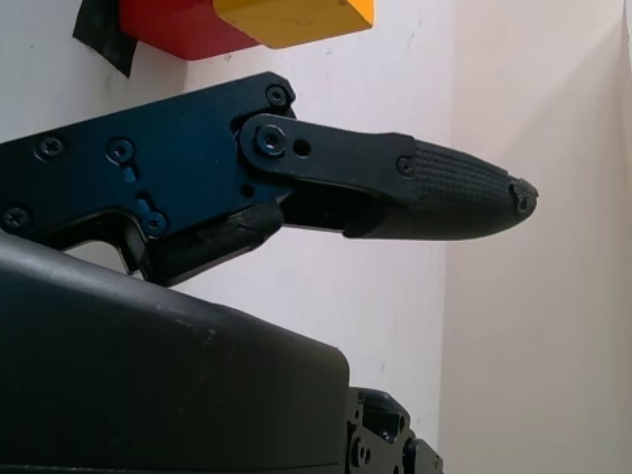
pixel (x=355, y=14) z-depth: 19cm.
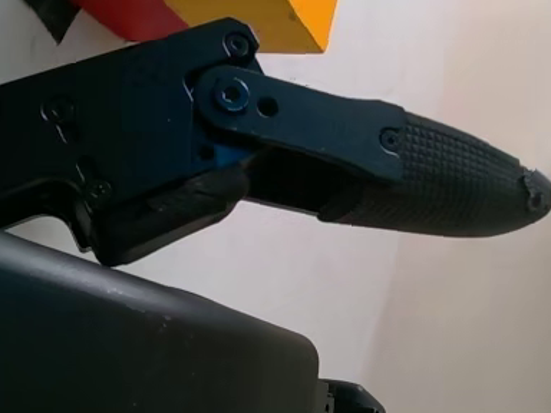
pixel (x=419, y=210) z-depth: 10cm.
